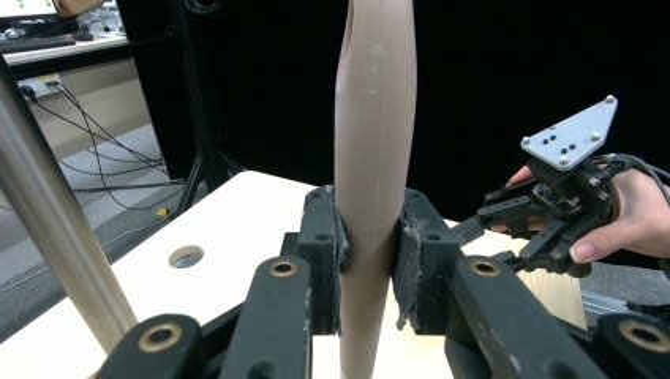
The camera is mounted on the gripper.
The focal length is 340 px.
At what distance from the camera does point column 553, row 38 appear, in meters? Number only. 0.901
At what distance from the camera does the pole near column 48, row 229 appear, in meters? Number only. 0.122
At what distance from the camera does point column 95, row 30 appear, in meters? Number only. 1.558
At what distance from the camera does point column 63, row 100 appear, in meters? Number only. 1.366
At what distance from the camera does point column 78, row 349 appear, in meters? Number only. 0.371
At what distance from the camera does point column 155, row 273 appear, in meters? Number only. 0.469
